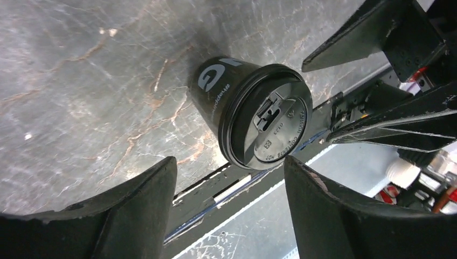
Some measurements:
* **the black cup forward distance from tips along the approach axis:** 1.4 inches
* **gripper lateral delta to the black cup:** right 0.6 inches
